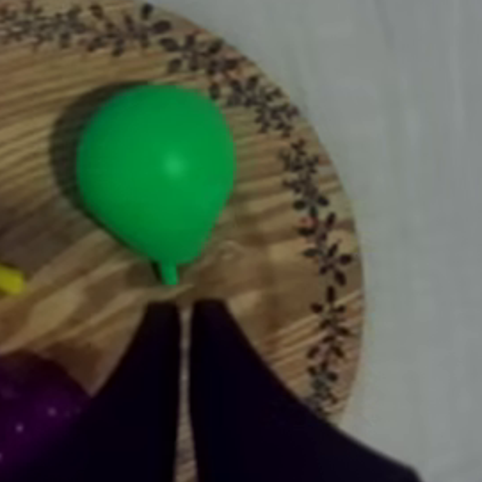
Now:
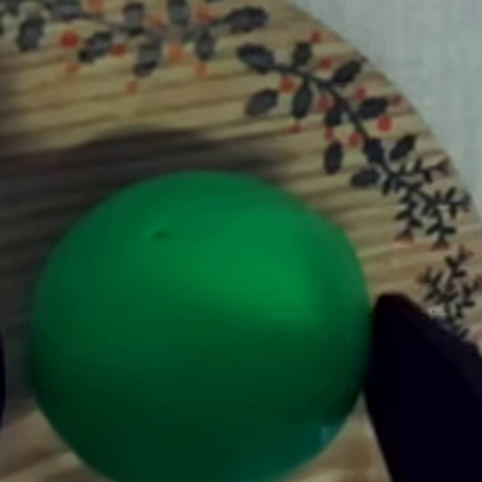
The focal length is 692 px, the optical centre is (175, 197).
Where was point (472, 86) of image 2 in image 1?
[294, 53]
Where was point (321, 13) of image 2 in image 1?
[201, 23]
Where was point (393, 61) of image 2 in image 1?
[245, 43]
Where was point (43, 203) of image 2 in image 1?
[76, 120]
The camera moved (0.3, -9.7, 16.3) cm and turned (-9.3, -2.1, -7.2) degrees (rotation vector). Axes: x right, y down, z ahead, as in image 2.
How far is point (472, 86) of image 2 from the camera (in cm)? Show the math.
Match in image 1: (294, 53)
Lens distortion: too large to triangulate
Depth by eye ≈ 19.6 cm
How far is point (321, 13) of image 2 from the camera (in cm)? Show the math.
Match in image 1: (201, 23)
Lens distortion: too large to triangulate
Depth by eye ≈ 17.6 cm
